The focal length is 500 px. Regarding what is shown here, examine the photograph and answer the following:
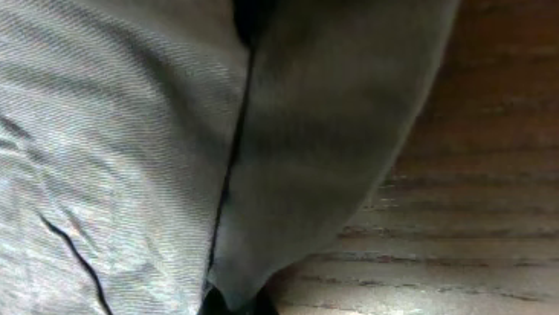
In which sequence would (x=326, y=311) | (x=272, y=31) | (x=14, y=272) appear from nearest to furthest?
(x=272, y=31)
(x=326, y=311)
(x=14, y=272)

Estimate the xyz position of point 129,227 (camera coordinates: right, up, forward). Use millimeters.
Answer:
(-28, -13, 92)

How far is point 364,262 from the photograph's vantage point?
8.2 cm

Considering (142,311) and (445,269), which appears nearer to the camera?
(445,269)

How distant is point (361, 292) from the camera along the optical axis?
8.6cm

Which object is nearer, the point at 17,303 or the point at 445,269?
the point at 445,269

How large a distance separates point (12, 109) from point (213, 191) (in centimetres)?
3.9

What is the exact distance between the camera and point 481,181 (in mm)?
67

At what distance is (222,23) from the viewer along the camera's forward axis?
6.5 cm

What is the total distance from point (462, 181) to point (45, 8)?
6.4 centimetres

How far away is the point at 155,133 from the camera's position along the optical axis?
78 millimetres

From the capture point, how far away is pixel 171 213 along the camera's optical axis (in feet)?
0.28

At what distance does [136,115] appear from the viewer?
0.08 m

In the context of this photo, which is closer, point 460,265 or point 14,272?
point 460,265

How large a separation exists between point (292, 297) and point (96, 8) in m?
0.06

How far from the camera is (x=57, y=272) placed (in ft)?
0.36

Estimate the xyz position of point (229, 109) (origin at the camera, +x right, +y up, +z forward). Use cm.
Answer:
(-0.8, 0.7, 7.4)

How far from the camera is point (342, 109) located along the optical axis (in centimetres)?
6.7

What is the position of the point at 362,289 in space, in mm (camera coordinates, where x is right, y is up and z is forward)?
(14, -22, 86)

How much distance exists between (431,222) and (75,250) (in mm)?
71

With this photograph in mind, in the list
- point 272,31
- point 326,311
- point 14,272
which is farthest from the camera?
point 14,272

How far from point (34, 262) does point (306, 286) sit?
0.06 m

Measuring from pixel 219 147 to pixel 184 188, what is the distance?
1.1 centimetres
